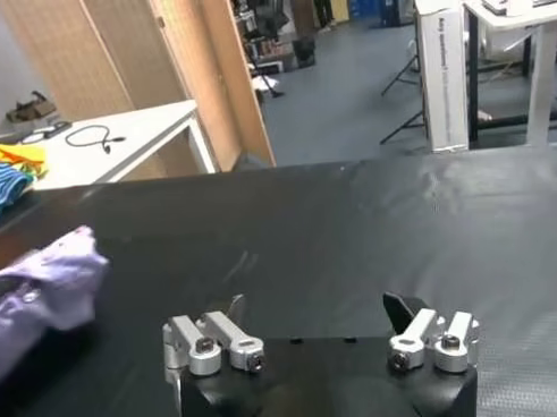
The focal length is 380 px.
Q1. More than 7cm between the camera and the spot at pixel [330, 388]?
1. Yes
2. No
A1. 1

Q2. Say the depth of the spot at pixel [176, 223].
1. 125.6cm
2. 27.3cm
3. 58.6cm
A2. 3

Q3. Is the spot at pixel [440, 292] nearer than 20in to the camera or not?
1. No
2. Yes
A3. 2

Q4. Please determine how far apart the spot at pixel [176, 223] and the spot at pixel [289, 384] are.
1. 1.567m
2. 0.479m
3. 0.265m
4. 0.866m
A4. 2

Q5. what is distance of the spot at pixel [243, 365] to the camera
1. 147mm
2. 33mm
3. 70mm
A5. 1

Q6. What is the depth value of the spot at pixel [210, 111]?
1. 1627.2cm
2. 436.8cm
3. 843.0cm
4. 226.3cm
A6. 4

